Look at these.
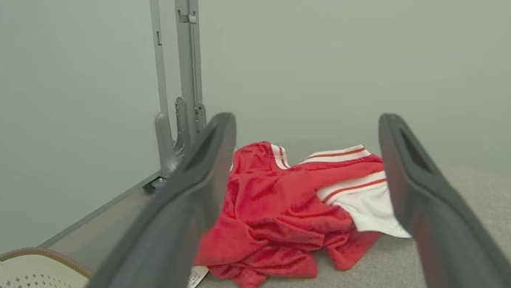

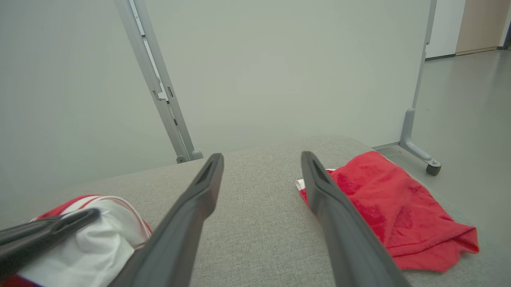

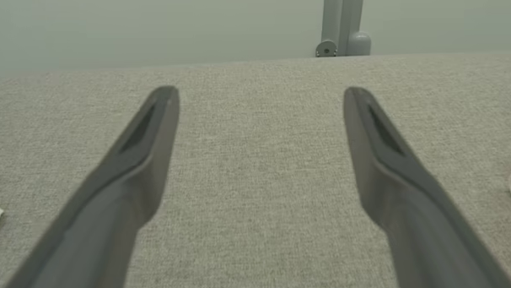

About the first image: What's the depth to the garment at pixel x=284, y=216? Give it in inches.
~13.0 inches
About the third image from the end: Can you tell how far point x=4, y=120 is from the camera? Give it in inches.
~25.4 inches
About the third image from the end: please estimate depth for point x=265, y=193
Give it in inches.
~15.1 inches
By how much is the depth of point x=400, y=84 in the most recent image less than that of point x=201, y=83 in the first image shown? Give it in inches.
28.6 inches
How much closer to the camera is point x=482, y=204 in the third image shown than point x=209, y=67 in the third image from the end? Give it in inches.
31.3 inches
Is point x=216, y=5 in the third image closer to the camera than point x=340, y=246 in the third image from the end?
no
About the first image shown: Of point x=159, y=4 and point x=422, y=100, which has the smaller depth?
point x=422, y=100
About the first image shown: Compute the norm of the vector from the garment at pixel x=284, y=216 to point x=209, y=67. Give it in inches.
~30.0 inches
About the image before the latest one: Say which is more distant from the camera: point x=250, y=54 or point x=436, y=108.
point x=436, y=108
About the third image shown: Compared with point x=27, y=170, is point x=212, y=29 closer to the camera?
no
